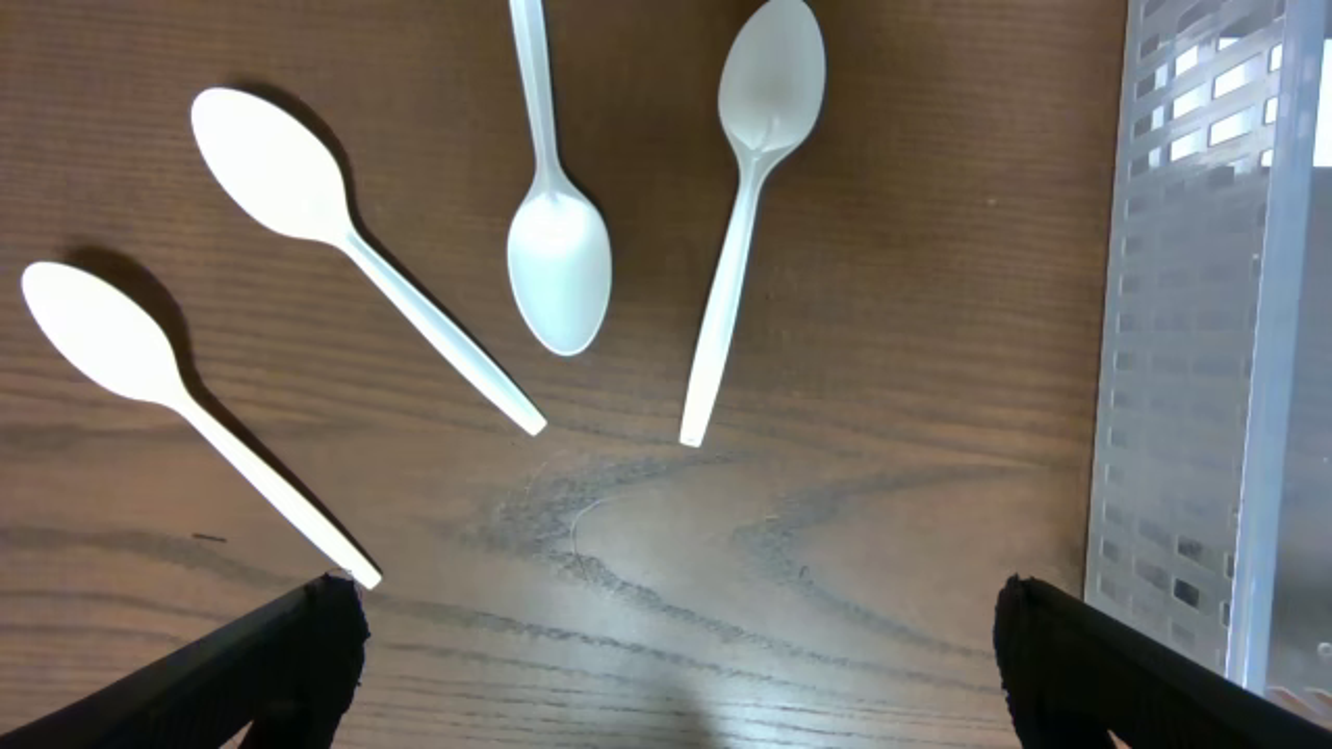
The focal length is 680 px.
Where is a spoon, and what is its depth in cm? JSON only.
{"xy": [271, 163], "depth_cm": 24.5}
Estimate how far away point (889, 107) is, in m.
0.247
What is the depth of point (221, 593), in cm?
26.5
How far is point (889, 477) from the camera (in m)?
0.255
